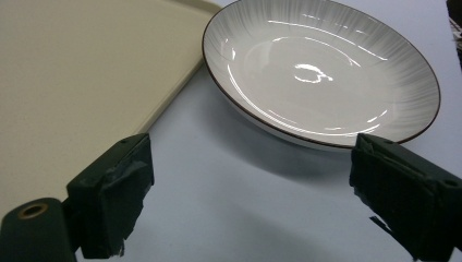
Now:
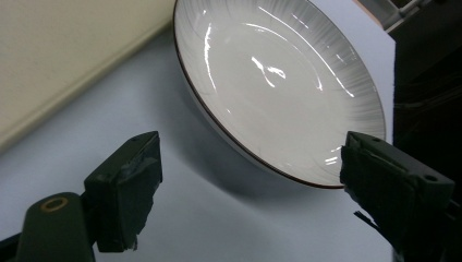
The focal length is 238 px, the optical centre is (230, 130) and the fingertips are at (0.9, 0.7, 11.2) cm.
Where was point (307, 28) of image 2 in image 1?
[326, 21]
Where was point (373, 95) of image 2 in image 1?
[415, 55]
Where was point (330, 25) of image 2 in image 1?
[347, 10]
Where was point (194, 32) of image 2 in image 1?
[222, 57]
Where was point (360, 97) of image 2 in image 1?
[402, 62]
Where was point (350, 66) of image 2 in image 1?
[382, 37]
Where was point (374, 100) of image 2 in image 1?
[418, 60]
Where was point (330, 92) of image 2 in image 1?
[368, 68]
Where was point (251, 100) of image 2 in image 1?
[286, 97]
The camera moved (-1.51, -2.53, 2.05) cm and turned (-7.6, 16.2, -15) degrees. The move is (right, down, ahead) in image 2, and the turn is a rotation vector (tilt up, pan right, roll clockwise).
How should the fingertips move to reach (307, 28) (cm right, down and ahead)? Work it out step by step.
Same point in image 1: (326, 21)
Lens distortion: small
Without the rotation = (326, 21) rotated by (7.6, -16.2, 15) degrees = (286, 12)
Disparity in x = 286 - 307 = -21 px
Pixels from centre = 286 - 230 = 56 px
Depth = (focal length * move right - pixels from centre * move ahead) / disparity = (238 * (-1.51) - 56 * 2.05) / (-21) = (-359.38 - 114.8) / (-21) = -474.18 / (-21) = 22.6 cm
Right of the camera = (x - centre x) * depth / focal length = (307 - 230) * 22.6 / 238 = 7.3 cm
Down from the camera = (y - centre y) * depth / focal length = (28 - 130) * 22.6 / 238 = -9.7 cm
From the fingertips = (right, down, depth) - fingertips = (7.3, -9.7, 22.6) - (0.9, 0.7, 11.2) = (6.4, -10.4, 11.4) cm
If I closed now, would that point be between the fingertips? no
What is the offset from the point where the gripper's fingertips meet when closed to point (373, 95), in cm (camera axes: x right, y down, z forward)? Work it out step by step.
Same point in image 1: (415, 55)
Lens distortion: small
Without the rotation = (415, 55) rotated by (7.6, -16.2, 15) degrees = (344, 71)
Disparity in x = 344 - 373 = -29 px
Pixels from centre = 344 - 230 = 114 px
Depth = (focal length * move right - pixels from centre * move ahead) / disparity = (238 * (-1.51) - 114 * 2.05) / (-29) = (-359.38 - 233.7) / (-29) = -593.08 / (-29) = 20.5 cm
Right of the camera = (x - centre x) * depth / focal length = (373 - 230) * 20.5 / 238 = 12.3 cm
Down from the camera = (y - centre y) * depth / focal length = (95 - 130) * 20.5 / 238 = -3.0 cm
From the fingertips = (right, down, depth) - fingertips = (12.3, -3.0, 20.5) - (0.9, 0.7, 11.2) = (11.4, -3.7, 9.3) cm
If I closed now, would that point be between the fingertips? no
